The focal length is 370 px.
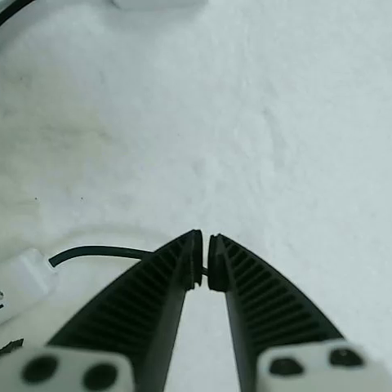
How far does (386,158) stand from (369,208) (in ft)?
0.097

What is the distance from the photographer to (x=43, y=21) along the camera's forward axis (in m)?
0.194

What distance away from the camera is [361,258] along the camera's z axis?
217 millimetres

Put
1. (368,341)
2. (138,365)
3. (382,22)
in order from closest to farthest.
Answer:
(138,365)
(382,22)
(368,341)

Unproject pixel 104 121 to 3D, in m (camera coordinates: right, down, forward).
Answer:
(-0.050, -0.041, 0.205)

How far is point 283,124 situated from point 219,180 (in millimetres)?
47

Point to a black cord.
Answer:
(98, 250)

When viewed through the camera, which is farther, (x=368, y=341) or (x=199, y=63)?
(x=368, y=341)

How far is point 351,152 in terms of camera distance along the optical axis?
20.3 centimetres

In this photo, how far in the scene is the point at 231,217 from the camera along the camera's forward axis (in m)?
0.215

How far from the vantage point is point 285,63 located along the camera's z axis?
193 mm

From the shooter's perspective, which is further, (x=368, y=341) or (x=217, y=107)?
(x=368, y=341)

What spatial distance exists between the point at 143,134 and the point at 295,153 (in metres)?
0.085

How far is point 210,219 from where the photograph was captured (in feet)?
0.709

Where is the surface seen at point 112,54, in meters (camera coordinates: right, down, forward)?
(-0.044, -0.074, 0.196)

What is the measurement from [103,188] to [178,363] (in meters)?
0.121

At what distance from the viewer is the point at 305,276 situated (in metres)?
0.222

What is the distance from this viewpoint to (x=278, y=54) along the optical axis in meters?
0.192
